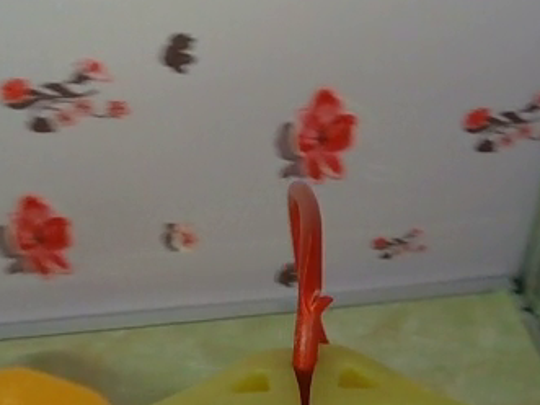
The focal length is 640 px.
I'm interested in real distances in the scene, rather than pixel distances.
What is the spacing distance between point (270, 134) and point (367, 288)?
26.2cm

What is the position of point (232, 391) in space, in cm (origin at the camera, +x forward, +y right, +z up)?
(8.1, -0.5, -2.3)

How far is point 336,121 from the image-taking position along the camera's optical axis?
2.192ft

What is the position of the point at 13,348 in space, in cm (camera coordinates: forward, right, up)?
(74.9, -29.0, -16.4)

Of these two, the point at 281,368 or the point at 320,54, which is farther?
the point at 320,54

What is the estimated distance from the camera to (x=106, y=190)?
0.69 meters

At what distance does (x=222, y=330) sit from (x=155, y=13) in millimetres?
373

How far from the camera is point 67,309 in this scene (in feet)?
2.60

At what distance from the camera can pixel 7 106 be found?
0.62 meters

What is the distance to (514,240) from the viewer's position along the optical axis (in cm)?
80.0

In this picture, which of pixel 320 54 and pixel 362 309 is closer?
pixel 320 54

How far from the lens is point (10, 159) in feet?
2.16

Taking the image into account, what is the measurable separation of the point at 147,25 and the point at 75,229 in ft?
0.85

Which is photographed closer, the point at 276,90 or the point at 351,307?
the point at 276,90

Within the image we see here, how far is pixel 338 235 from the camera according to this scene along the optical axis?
0.77 metres

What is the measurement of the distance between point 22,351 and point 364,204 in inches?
16.64

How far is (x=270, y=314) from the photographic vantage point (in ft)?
2.55

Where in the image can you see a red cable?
(304, 239)
